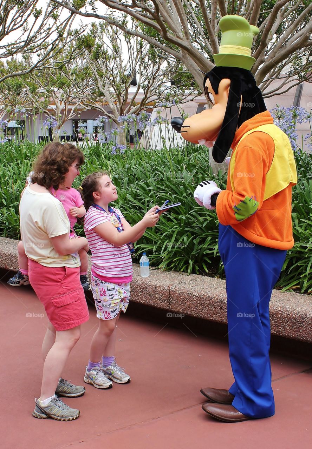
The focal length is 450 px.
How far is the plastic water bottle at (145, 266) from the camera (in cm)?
433.6
